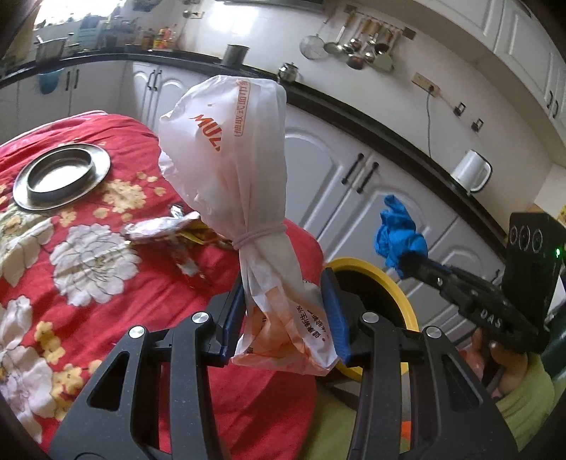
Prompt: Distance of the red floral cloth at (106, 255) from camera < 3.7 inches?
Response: no

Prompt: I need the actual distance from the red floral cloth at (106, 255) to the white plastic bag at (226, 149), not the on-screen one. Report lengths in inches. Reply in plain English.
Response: Approximately 8.0 inches.

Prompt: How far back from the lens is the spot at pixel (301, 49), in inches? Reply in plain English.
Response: The depth is 38.5 inches.

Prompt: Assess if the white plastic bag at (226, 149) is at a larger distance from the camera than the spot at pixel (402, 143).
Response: no

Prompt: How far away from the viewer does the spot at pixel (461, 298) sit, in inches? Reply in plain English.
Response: Its depth is about 4.3 inches.

